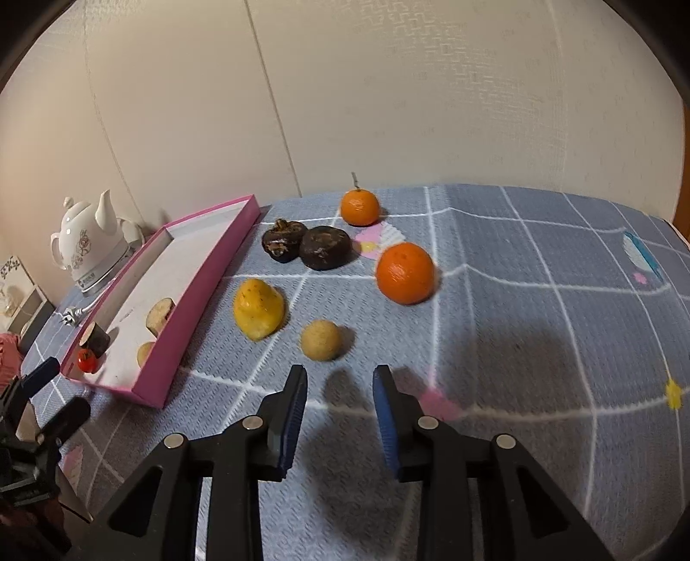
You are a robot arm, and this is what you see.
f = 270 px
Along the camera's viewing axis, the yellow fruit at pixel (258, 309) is 0.170 m out.
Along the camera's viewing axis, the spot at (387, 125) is 0.274 m out.
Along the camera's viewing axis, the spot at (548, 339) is 0.126 m out.
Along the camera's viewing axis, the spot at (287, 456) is 0.068 m out.
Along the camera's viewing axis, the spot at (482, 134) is 0.248 m out.
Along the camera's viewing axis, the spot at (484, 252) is 0.194 m out.
